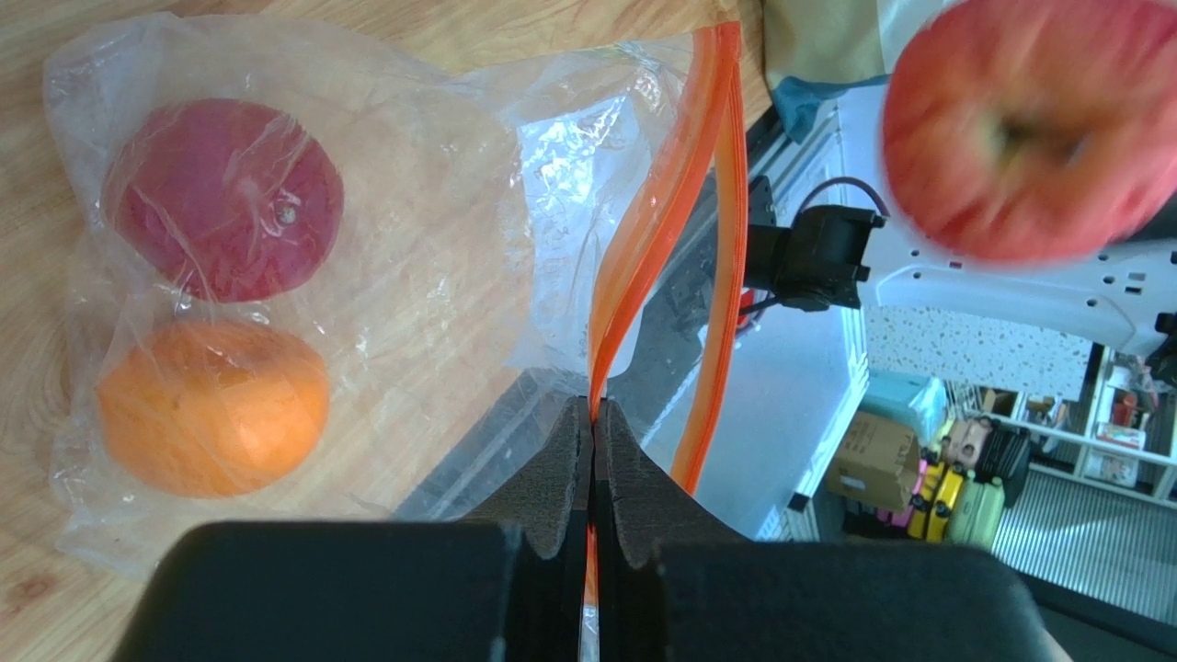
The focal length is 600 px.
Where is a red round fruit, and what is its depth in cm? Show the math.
Location: (227, 199)
Opposite edges: (165, 277), (293, 119)
Size in the image = sqrt((293 - 165)**2 + (277 - 119)**2) = 203 px
True size ~ 9.1 cm
Depth = focal length * true size / size in the image = 600 * 9.1 / 203 = 26.9 cm
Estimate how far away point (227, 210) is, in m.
0.256
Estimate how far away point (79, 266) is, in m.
0.236
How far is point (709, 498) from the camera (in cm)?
69.6
